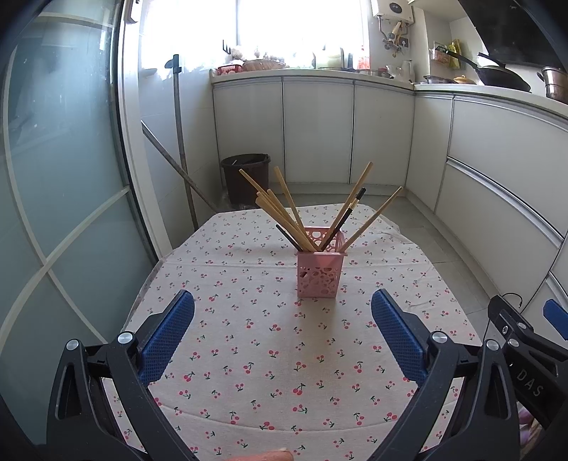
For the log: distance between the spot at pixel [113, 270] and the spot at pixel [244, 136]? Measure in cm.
106.5 centimetres
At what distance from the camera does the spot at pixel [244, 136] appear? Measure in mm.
1178 millimetres
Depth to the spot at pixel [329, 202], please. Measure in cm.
128.6 centimetres
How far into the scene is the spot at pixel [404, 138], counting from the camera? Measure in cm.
112.7 centimetres
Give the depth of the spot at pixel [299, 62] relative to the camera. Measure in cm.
136.1 centimetres
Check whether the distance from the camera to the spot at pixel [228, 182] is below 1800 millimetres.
yes
